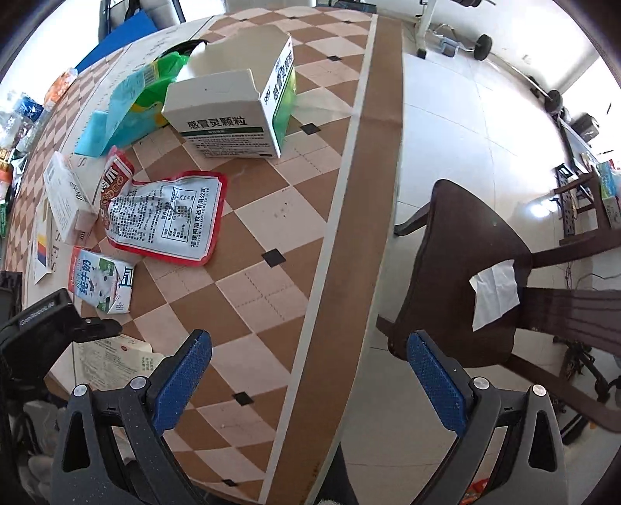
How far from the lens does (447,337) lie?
0.478 metres

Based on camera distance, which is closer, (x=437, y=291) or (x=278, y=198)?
(x=278, y=198)

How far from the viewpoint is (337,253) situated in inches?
7.48

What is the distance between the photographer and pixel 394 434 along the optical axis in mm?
823

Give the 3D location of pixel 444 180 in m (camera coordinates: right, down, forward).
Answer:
(0.348, -0.213, 0.519)

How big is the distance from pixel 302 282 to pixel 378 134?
154 mm

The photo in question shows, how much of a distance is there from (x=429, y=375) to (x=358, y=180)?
16.2 cm

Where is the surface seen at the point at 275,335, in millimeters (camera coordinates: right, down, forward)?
(-27, 58, 187)

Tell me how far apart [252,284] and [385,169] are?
0.151 metres

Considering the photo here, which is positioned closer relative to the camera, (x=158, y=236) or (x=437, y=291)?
(x=158, y=236)

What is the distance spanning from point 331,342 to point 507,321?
59.9 cm

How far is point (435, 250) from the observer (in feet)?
1.618

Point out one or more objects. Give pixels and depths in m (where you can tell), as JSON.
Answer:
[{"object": "pouch", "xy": [170, 217], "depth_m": 0.184}, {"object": "blue-green bag", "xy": [128, 101]}, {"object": "white tissue", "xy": [495, 291], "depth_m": 0.466}, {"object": "milk carton", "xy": [101, 283]}, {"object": "dark wooden chair", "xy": [446, 272], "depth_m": 0.490}]

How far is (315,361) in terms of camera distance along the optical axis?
0.600 feet

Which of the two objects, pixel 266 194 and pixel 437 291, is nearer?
pixel 266 194

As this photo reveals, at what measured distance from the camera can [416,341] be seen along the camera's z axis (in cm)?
9.6

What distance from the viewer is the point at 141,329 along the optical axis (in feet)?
0.624

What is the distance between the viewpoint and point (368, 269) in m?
0.187
